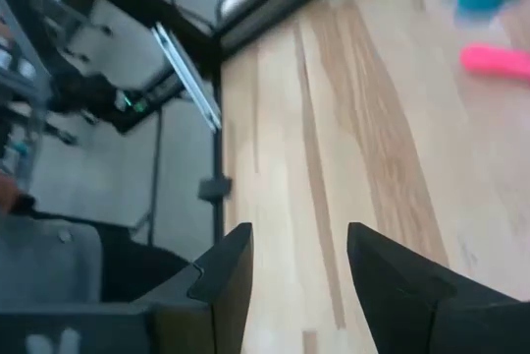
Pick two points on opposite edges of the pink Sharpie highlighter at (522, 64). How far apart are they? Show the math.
Real span ≈ 1.8 cm
Edges: (520, 78), (525, 52)
Apparent span = sqrt((525 - 520)^2 + (78 - 52)^2) = 26 px
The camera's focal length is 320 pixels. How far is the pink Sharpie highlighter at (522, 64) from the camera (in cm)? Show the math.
Depth = focal length * real span / apparent span = 320 * 1.8 / 26 = 22.2 cm
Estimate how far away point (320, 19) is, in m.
0.385
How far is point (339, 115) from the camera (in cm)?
32.8
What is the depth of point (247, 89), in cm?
43.5
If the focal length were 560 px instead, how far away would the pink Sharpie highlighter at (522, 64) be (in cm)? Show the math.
Depth = focal length * real span / apparent span = 560 * 1.8 / 26 = 38.8 cm
